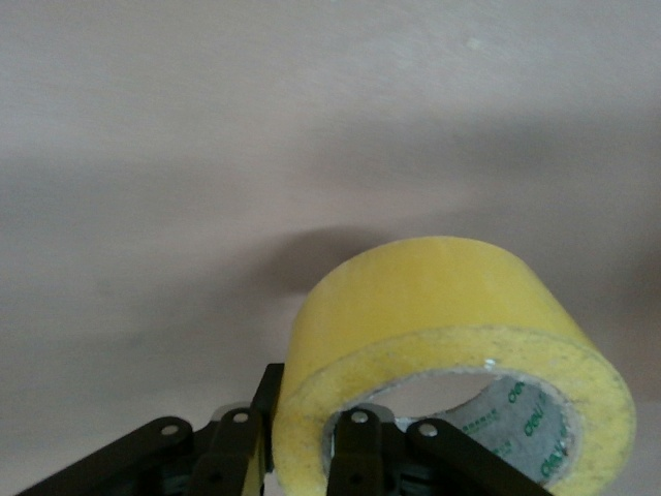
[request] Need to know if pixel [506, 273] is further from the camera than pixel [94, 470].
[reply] yes
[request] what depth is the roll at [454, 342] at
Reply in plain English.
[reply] The depth is 10.7 cm.
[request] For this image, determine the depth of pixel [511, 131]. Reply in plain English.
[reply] Maybe 20.0 cm.
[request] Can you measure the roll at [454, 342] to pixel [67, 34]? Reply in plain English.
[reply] ~18.0 cm
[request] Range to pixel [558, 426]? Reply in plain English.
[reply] About 13.6 cm from the camera.
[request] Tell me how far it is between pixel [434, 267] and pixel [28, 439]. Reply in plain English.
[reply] I get 21.8 cm.
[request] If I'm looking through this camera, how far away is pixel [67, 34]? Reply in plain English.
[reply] Looks like 15.4 cm.
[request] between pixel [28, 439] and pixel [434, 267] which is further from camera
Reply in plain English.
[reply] Pixel [28, 439] is the more distant one.
